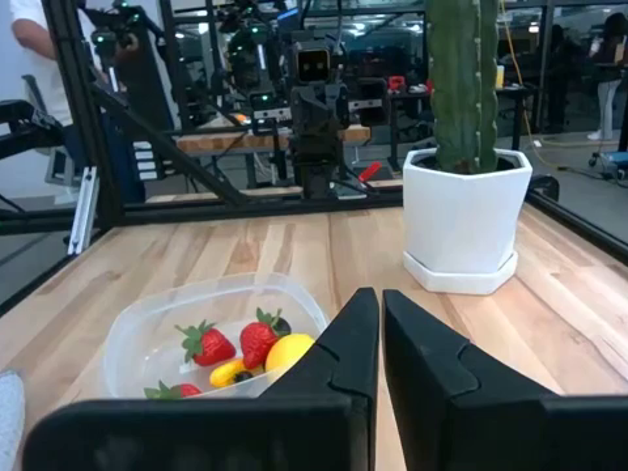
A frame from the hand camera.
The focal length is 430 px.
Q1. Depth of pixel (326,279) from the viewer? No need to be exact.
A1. About 521 millimetres.

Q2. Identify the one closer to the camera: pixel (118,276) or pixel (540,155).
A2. Pixel (118,276).

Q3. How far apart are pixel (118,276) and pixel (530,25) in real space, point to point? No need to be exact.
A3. About 4957 millimetres.

